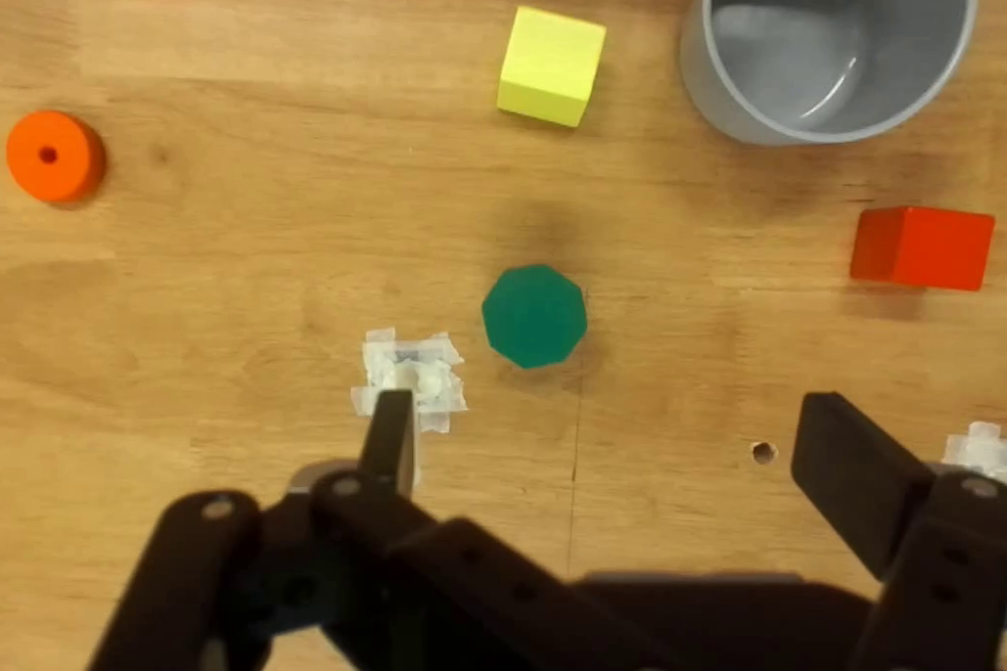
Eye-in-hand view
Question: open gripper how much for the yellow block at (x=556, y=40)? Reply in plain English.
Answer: That'd be about 34 mm.

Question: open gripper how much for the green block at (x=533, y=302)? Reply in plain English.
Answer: That'd be about 37 mm.

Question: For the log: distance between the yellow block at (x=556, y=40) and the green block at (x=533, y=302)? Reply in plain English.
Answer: Around 96 mm.

